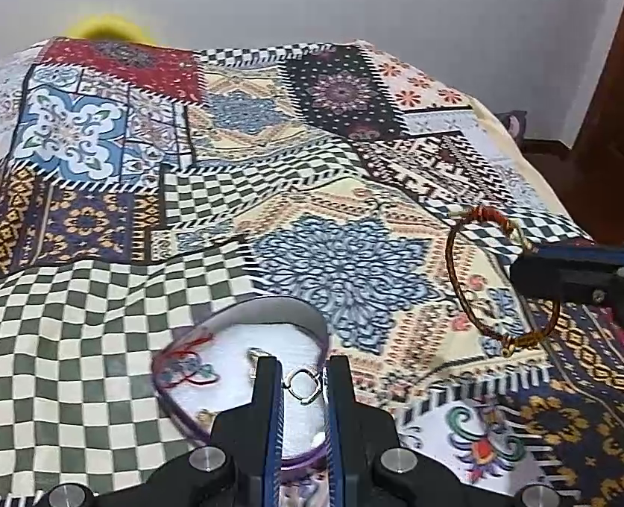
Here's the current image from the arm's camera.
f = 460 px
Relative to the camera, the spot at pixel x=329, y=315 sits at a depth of 0.296 m.
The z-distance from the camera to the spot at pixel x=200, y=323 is 0.251 m.
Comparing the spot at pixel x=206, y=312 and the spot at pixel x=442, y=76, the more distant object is the spot at pixel x=442, y=76.
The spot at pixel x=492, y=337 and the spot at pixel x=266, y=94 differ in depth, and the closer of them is the spot at pixel x=492, y=337.
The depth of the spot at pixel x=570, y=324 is 0.305 m.
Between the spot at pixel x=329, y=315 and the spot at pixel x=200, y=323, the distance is 0.087 m.
